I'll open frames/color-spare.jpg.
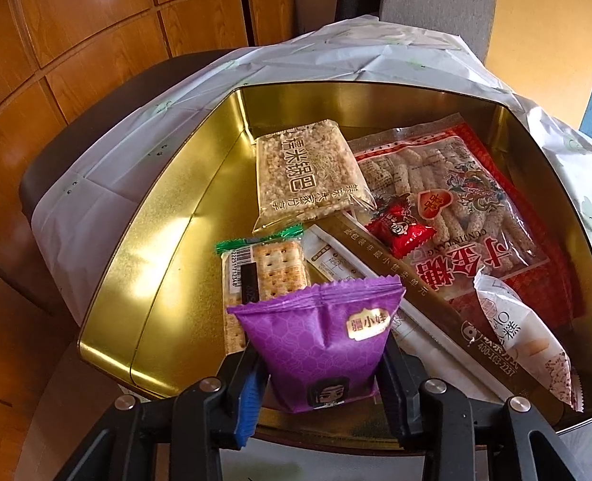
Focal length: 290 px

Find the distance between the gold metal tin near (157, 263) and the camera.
18.8 centimetres
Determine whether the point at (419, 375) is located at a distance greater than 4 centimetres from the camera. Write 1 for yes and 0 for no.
1
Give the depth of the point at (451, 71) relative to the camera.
38.0 centimetres
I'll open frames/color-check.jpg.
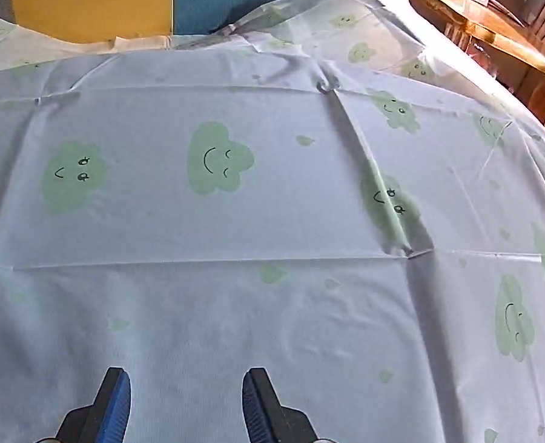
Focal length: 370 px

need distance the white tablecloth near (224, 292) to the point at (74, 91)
22.4 centimetres
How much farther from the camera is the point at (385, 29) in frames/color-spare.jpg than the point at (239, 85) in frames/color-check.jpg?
28.7 centimetres
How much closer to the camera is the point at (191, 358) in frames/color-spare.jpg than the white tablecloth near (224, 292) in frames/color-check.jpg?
3.4 centimetres
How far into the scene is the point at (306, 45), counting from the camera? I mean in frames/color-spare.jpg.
50.1 centimetres
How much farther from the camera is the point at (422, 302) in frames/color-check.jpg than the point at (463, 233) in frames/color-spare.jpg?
5.0 centimetres
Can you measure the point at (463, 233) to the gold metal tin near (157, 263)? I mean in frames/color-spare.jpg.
20.4 centimetres
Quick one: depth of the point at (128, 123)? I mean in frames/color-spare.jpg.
38.6 centimetres
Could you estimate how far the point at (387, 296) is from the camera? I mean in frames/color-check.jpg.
21.1 centimetres
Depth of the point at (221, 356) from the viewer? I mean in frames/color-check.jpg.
17.1 centimetres
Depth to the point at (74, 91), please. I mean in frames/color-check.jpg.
27.5 centimetres
